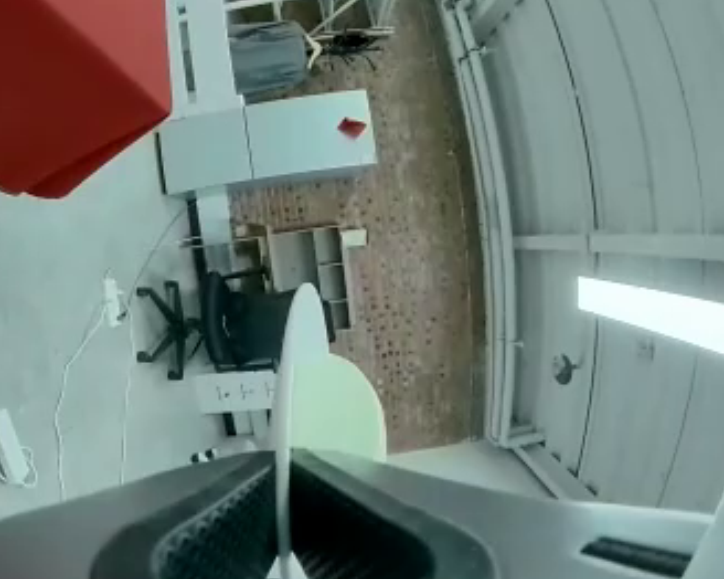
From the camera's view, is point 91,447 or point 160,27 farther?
point 91,447

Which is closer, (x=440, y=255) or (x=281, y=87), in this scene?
(x=281, y=87)

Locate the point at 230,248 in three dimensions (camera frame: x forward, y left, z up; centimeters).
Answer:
(244.2, 101.1, 32.7)

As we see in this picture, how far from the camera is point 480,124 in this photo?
2.490m

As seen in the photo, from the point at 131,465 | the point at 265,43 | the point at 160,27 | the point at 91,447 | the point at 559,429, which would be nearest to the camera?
the point at 160,27

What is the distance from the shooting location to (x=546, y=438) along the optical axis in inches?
105.82

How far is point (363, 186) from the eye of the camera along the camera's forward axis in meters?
2.667

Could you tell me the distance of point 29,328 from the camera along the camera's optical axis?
0.710 meters

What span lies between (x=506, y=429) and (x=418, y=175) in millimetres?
2222

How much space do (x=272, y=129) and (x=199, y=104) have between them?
4.518 ft

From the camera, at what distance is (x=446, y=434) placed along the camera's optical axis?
3.160 meters

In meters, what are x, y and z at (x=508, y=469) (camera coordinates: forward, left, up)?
(2.674, -1.309, -1.500)

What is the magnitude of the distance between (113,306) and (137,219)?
589 millimetres

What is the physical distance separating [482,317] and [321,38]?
270.5 centimetres

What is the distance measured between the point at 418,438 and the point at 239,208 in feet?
8.694

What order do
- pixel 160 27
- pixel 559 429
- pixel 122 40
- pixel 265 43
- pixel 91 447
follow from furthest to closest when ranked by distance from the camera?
pixel 559 429
pixel 265 43
pixel 91 447
pixel 160 27
pixel 122 40

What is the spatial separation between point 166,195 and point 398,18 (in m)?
2.484

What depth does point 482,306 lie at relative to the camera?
3.013 metres

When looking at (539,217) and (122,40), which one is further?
(539,217)

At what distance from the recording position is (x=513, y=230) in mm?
2960

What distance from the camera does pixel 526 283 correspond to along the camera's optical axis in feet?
9.389

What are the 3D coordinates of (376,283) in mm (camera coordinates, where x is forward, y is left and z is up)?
(2802, -120, 46)

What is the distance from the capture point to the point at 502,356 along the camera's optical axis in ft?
8.896
